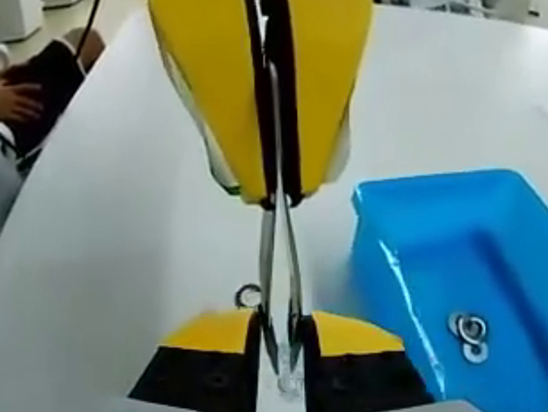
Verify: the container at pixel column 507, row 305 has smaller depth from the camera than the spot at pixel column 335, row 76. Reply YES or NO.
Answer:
NO.
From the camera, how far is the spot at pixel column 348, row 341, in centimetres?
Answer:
9.1
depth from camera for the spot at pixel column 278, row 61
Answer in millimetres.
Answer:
78
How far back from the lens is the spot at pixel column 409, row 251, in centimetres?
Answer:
23.3
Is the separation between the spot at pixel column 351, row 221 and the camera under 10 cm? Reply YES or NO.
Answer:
NO.
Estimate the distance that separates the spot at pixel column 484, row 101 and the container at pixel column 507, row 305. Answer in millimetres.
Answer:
302
